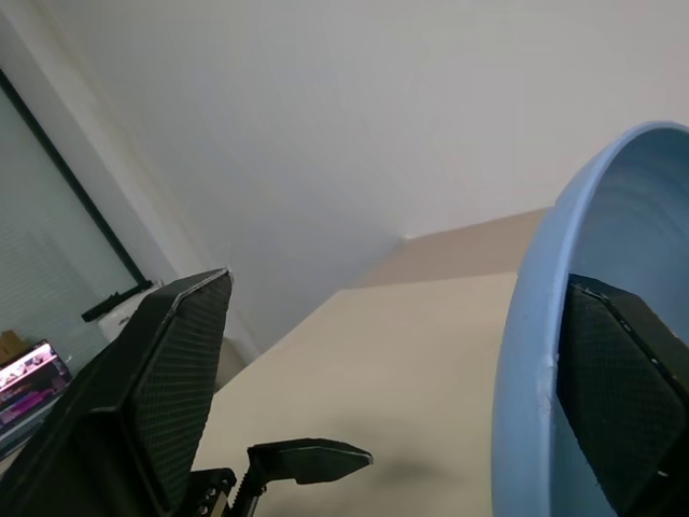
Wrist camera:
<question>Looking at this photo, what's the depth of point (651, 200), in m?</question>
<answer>About 0.142 metres from the camera.</answer>
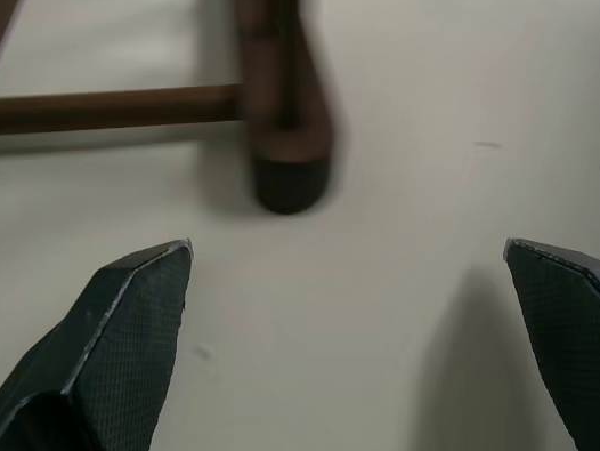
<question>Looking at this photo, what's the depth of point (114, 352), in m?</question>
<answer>About 0.066 metres from the camera.</answer>
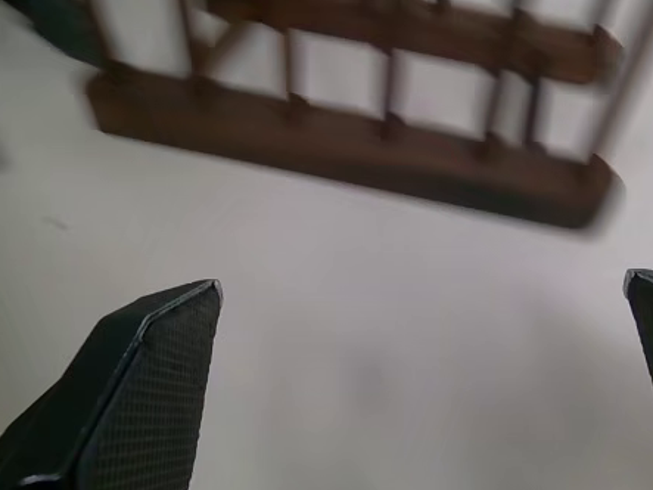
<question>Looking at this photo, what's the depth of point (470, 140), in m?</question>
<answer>About 0.231 metres from the camera.</answer>
